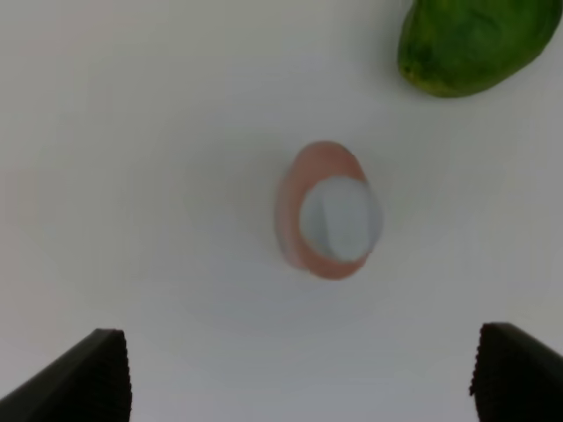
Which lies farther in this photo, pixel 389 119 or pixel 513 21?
pixel 389 119

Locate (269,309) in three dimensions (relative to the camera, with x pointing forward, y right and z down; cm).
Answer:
(27.9, -0.6, 5.3)

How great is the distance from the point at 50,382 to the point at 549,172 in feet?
0.91

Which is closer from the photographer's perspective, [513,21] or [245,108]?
[513,21]

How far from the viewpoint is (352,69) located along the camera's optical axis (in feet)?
0.95

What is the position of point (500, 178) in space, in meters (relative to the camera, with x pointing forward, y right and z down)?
(0.290, 0.118, -0.015)

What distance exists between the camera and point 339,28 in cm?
29.2

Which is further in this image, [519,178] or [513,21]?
[519,178]

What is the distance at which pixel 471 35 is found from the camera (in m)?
0.23

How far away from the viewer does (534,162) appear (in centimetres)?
29.1

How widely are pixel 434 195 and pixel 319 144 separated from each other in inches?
2.65

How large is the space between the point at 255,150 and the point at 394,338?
4.84 inches

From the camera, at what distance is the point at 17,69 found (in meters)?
0.28

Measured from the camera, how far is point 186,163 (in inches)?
11.12

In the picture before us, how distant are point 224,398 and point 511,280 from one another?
16.2cm

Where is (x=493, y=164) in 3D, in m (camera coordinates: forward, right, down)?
(0.290, 0.114, -0.023)

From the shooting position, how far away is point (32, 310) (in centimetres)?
27.3

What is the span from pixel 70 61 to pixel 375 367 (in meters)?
0.23

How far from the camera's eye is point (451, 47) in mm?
236

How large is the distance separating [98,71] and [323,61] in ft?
0.39

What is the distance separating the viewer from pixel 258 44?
0.29m
